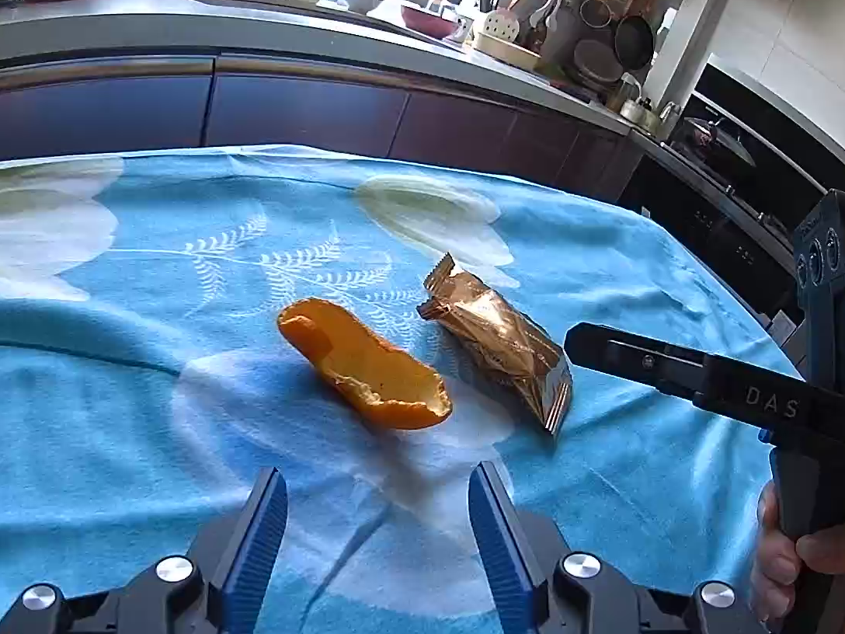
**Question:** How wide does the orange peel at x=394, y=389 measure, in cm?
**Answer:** I'd estimate 2.9 cm.

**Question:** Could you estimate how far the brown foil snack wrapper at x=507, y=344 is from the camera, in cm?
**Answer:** About 22.8 cm from the camera.

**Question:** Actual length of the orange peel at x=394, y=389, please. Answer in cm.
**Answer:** Roughly 8.0 cm.

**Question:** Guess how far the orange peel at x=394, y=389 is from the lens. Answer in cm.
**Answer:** The camera is 18.7 cm from the orange peel at x=394, y=389.

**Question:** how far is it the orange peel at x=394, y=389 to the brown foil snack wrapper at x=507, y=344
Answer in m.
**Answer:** The distance is about 0.072 m.

